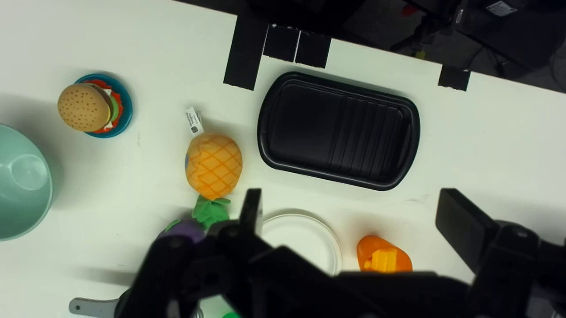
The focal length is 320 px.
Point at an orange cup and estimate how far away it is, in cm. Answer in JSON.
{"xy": [369, 245], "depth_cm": 53.2}
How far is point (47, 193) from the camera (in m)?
0.499
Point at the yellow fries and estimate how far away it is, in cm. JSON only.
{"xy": [384, 260], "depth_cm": 50.3}
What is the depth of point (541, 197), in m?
0.570
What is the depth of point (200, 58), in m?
0.512
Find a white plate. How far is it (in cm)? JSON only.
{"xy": [305, 236], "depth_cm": 56.3}
